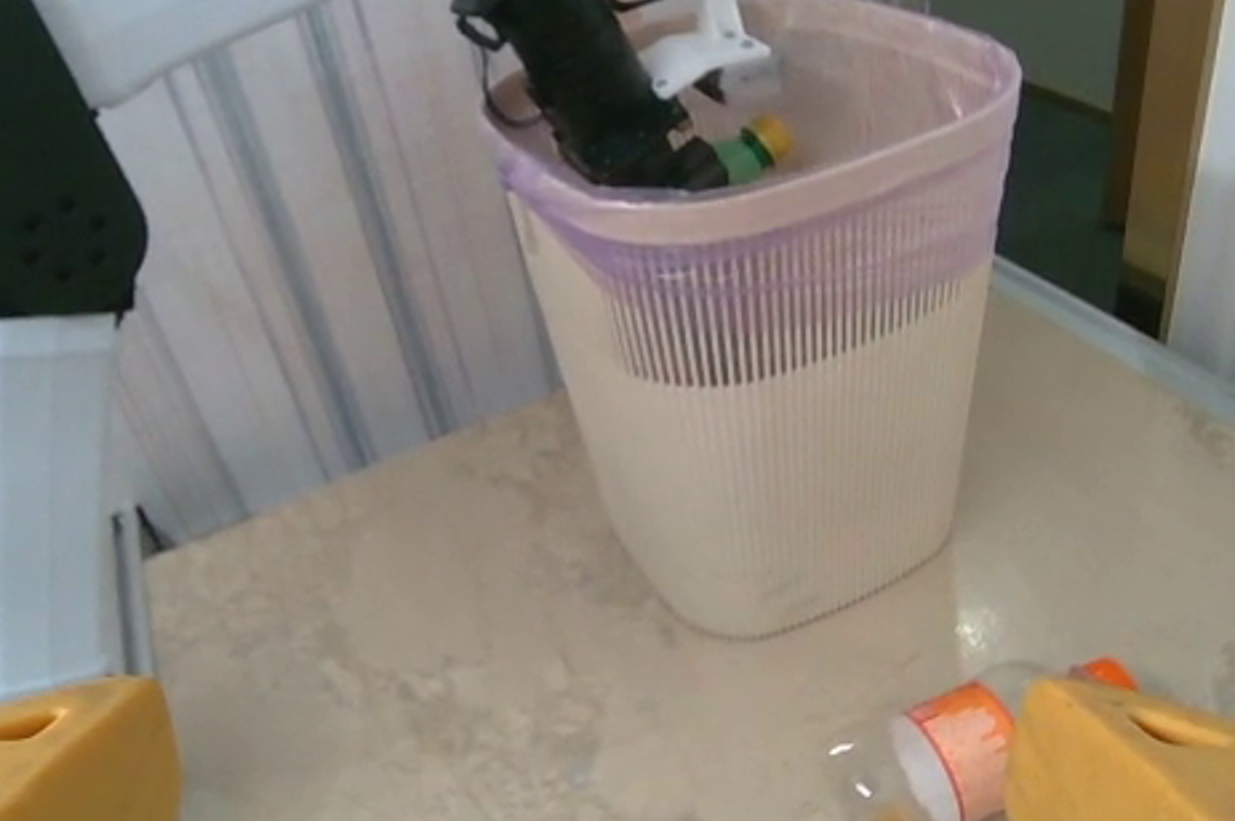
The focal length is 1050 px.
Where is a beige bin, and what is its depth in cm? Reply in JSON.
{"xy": [769, 339], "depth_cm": 48.9}
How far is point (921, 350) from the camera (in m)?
0.53
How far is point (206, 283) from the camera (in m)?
0.78
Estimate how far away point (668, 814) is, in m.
0.54
